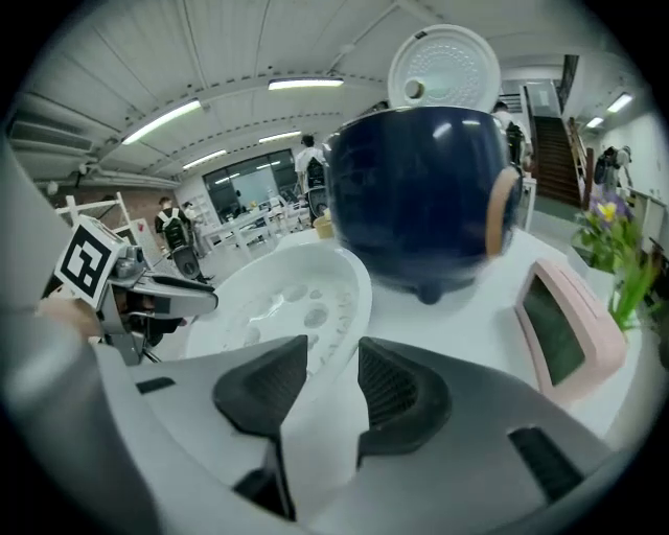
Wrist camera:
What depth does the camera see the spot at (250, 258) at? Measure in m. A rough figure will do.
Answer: About 1.7m.
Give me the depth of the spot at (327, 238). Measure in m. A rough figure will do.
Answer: 0.5m from the camera.
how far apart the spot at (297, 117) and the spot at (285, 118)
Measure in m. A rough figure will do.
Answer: That's roughly 0.3m.
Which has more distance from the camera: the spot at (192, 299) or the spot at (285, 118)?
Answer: My answer is the spot at (285, 118).
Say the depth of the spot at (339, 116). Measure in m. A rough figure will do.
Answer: Maybe 3.7m.
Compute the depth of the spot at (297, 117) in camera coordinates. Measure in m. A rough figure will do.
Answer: 3.3m or so.
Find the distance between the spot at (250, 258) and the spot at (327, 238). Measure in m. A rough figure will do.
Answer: Approximately 1.5m.
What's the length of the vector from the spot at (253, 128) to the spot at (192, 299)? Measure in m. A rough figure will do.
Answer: The distance is about 4.9m.
